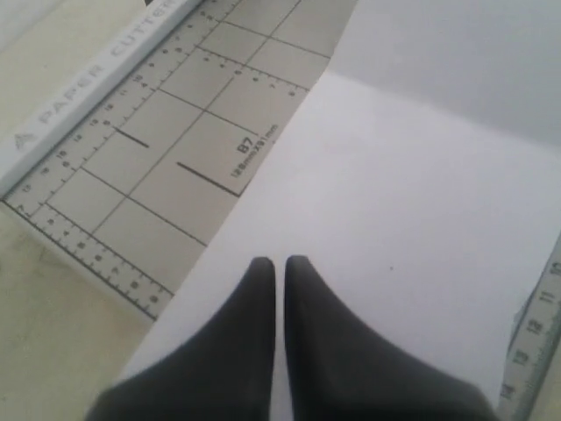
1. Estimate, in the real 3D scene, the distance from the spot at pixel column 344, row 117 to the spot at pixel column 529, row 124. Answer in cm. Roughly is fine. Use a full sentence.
The straight-line distance between the spot at pixel column 344, row 117 and the spot at pixel column 529, row 124 is 7 centimeters.
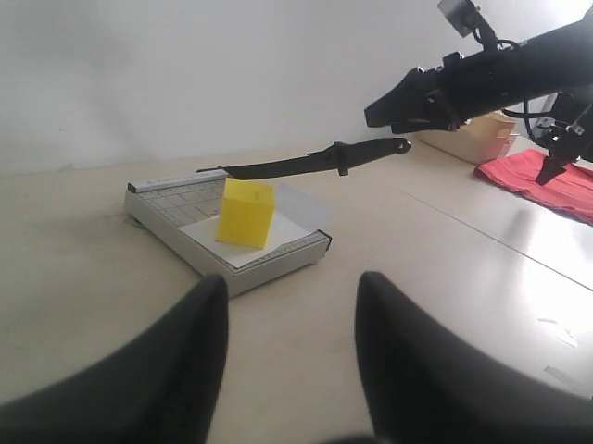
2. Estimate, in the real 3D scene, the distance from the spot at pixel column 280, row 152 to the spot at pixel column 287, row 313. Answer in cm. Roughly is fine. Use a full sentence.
The straight-line distance between the spot at pixel column 280, row 152 and the spot at pixel column 287, row 313 is 54 centimeters.
